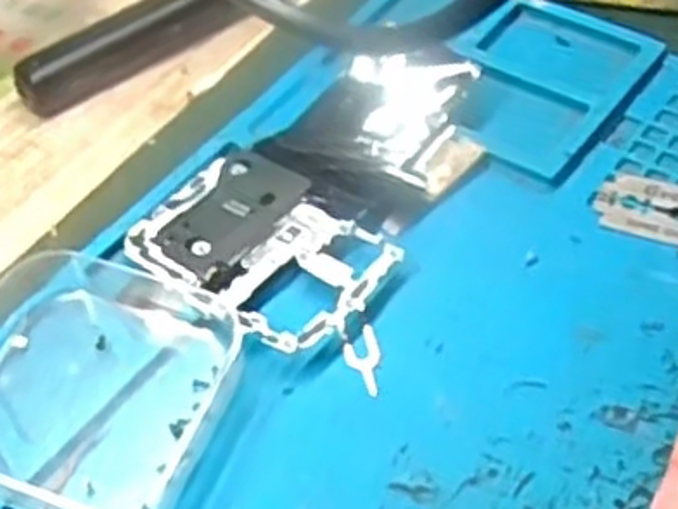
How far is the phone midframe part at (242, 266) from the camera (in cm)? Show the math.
Endpoints: (123, 245), (379, 391)
True size ≈ 7.6 cm
Size in pixels = sqrt((379 - 123)^2 + (391 - 245)^2) = 295 px
Focal length ≈ 1130 px
Distance = focal length * true size / size in pixels = 1130 * 7.6 / 295 = 29.1 cm
